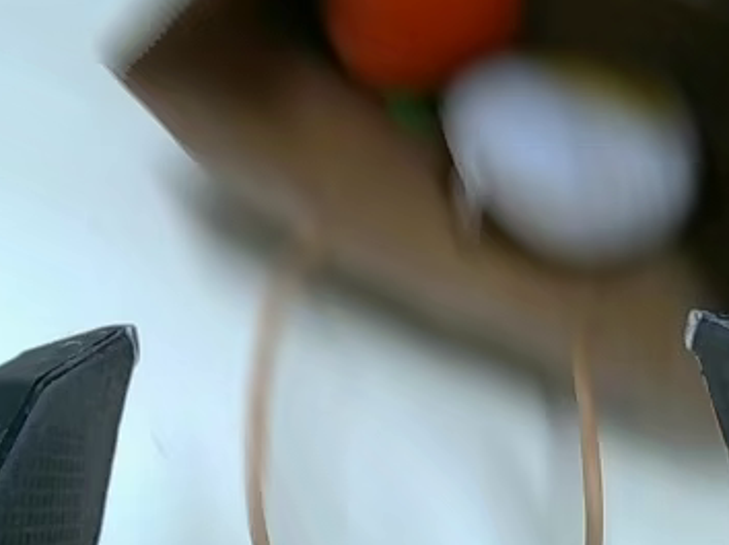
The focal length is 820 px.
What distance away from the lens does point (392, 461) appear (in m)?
0.20

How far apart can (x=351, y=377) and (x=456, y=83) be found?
0.276ft

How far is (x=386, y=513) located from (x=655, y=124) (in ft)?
0.40

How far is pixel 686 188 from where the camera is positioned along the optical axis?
0.693 ft

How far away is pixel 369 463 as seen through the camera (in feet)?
0.63

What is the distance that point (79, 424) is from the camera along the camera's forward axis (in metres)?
0.08

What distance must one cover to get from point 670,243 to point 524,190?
0.04 metres

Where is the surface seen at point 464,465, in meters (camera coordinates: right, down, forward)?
(0.024, 0.047, 0.198)

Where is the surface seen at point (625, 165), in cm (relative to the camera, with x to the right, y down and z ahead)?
(6.5, -2.7, 20.6)

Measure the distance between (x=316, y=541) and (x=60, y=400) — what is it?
11.3 centimetres

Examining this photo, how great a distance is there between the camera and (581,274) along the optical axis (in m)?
0.21

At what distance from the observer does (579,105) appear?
0.21 meters

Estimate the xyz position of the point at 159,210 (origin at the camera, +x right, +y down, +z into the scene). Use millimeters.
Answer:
(-57, -17, 224)

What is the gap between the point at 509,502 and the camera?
19.3cm

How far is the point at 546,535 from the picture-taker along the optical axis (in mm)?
189

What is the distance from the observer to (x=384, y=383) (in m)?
0.21

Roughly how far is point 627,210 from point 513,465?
70mm
